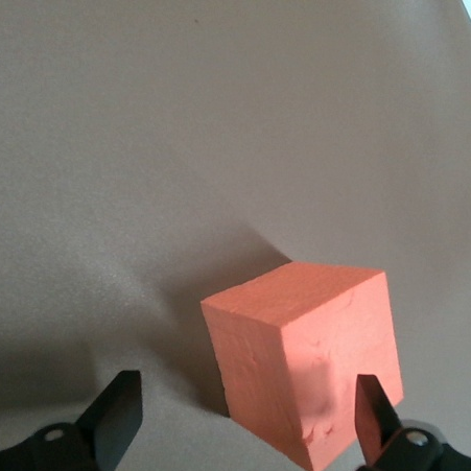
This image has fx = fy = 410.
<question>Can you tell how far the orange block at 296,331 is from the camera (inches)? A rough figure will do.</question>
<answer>It's about 5 in away.</answer>
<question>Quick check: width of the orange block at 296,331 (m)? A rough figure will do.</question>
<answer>My estimate is 0.08 m.</answer>
